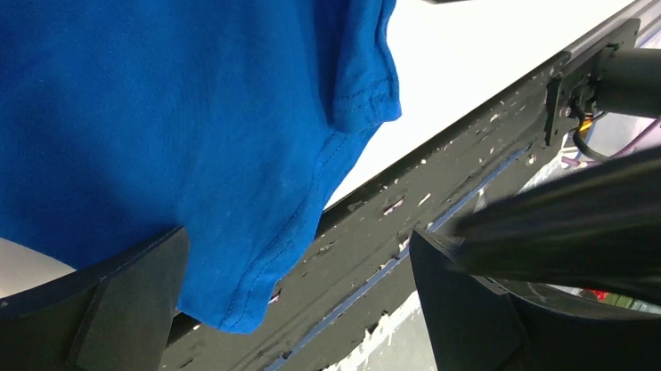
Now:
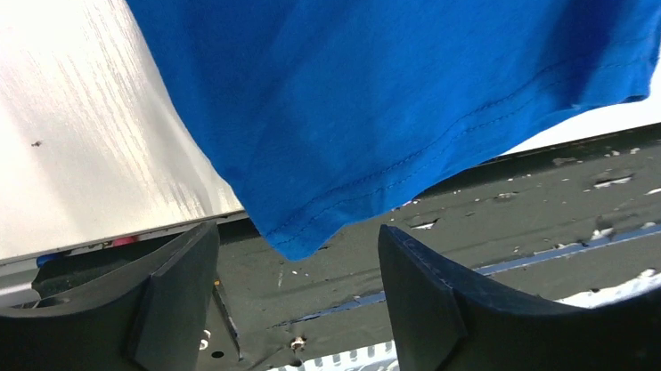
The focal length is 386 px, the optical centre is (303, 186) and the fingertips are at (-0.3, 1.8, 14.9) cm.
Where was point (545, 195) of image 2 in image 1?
[353, 235]
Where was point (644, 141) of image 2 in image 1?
[400, 171]
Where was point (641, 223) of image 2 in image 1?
[425, 225]
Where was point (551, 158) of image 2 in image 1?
[347, 206]
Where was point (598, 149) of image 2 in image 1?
[374, 188]
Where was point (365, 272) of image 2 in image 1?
[238, 363]
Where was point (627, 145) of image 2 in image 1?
[391, 178]
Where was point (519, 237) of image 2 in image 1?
[351, 273]
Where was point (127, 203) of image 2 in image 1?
out of view
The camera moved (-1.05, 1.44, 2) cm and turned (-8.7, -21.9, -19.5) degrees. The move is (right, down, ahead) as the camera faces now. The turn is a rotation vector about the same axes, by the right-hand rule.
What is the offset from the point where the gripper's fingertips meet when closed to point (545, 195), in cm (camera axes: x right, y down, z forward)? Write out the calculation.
In image 1: (353, 235)
Lens distortion: too large to triangulate
Depth by eye: about 18.2 cm
Right of the camera = (x - centre x) * depth / focal length = (545 - 303) * 18.2 / 386 = 11.4 cm
Down from the camera = (y - centre y) * depth / focal length = (195 - 186) * 18.2 / 386 = 0.4 cm
Offset = (right, down, depth) - fingertips = (11.4, 0.4, 18.2) - (-0.3, 1.8, 14.9) = (11.7, -1.4, 3.3) cm
Would closing now pinch that exact spot? no
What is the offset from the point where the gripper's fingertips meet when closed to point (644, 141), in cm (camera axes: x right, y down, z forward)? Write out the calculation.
In image 1: (400, 171)
Lens distortion: too large to triangulate
Depth by eye: about 17.6 cm
Right of the camera: about 15.8 cm
Down from the camera: about -2.1 cm
Offset = (right, down, depth) - fingertips = (15.8, -2.1, 17.6) - (-0.3, 1.8, 14.9) = (16.1, -3.9, 2.7) cm
Would closing now pinch that exact spot? no
